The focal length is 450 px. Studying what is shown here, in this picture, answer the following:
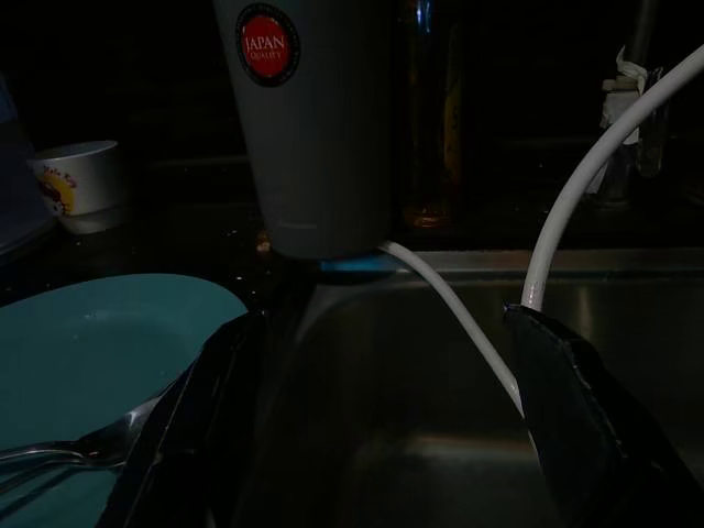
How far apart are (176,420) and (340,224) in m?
0.281

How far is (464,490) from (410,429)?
6.9cm

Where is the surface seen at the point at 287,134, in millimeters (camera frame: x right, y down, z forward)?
(-44, -84, 313)

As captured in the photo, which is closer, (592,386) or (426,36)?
(592,386)

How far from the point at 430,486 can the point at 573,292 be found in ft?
0.702

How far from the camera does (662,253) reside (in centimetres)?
35.3

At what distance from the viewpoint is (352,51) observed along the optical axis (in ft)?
0.953

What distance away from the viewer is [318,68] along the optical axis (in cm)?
28.8

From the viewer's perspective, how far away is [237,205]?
0.498 m

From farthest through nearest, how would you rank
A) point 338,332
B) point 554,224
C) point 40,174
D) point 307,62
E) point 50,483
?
point 40,174
point 338,332
point 307,62
point 554,224
point 50,483

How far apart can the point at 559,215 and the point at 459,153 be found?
0.157 meters

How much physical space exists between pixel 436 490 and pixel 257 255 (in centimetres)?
26.4

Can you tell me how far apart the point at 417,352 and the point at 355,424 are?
3.34 inches

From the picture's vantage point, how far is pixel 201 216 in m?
0.478

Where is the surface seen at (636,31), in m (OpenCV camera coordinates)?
(0.216, -0.168, 0.335)

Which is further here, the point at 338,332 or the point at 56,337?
the point at 338,332

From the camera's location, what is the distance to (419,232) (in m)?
0.401

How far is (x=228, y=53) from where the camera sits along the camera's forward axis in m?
0.307

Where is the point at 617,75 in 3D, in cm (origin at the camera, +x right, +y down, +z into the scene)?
(21.3, -14.3, 35.3)

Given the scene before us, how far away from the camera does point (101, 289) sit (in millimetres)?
313

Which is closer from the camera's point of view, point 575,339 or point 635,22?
point 575,339

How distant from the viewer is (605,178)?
0.364 meters

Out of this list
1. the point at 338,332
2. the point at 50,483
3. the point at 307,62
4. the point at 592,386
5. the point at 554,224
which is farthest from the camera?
the point at 338,332
